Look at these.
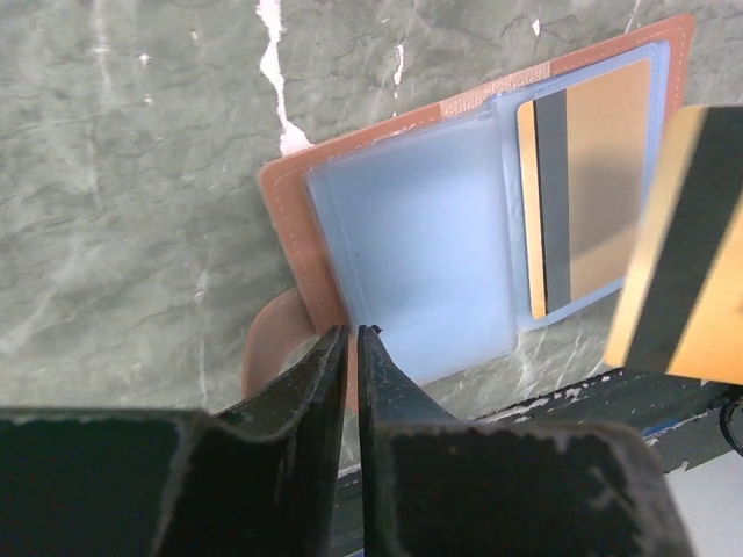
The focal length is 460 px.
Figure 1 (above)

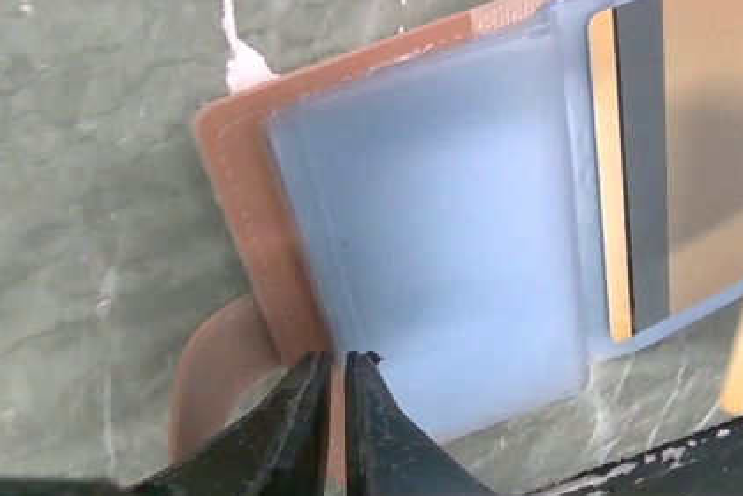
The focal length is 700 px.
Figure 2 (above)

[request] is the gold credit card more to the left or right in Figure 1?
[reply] Right.
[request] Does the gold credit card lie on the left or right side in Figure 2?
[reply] Right.
